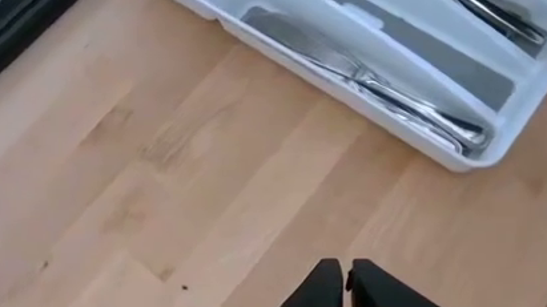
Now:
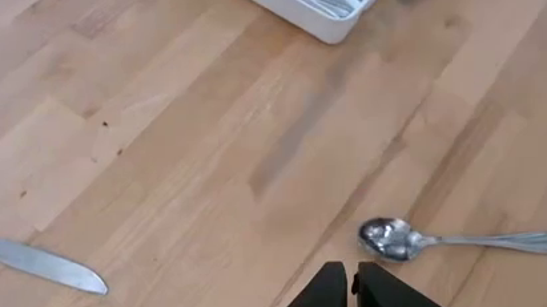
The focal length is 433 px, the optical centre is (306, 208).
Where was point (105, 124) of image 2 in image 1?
[185, 287]
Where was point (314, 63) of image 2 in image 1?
[437, 196]
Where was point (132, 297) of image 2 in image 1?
out of view
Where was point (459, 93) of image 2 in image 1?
out of view
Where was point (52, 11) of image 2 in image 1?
[119, 132]
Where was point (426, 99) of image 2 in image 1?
out of view
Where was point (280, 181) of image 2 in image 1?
out of view
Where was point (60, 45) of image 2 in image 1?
[129, 179]
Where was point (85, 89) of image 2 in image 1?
[161, 240]
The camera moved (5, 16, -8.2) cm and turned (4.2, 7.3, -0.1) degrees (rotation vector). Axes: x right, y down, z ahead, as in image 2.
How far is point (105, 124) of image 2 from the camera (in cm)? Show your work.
Same point in image 1: (185, 287)
Lens distortion: small
Corrected for the turn = (185, 287) rotated by (-4.2, -7.3, 0.1) degrees = (120, 325)
Shift in y = 325 − 124 = 201 px
Pixels from centre = 325 − 208 = 117 px
Depth = (focal length × move down − pixels from centre × move ahead) ÷ shift = (433 × 16 − 117 × (-8.2)) ÷ 201 = (6928 − (-959.4)) ÷ 201 = 7887.4 ÷ 201 = 39.2 cm
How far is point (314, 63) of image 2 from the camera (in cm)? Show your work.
Same point in image 1: (437, 196)
Lens distortion: small
Corrected for the turn = (437, 196) rotated by (-4.2, -7.3, 0.1) degrees = (379, 228)
Shift in y = 228 − 63 = 165 px
Pixels from centre = 228 − 208 = 20 px
Depth = (focal length × move down − pixels from centre × move ahead) ÷ shift = (433 × 16 − 20 × (-8.2)) ÷ 165 = (6928 − (-164)) ÷ 165 = 7092 ÷ 165 = 43.0 cm
